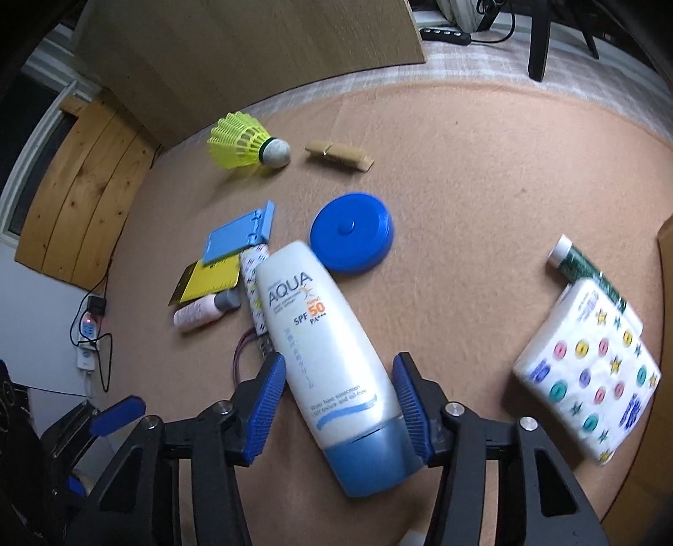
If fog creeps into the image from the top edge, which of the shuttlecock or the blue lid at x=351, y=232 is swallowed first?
the shuttlecock
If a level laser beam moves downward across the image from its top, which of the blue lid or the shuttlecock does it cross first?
the shuttlecock
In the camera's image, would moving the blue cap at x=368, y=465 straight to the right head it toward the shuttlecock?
no
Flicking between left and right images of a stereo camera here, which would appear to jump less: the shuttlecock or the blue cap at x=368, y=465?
the shuttlecock
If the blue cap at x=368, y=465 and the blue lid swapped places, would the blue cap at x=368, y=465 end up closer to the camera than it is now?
no
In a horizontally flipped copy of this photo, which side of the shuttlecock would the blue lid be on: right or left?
left
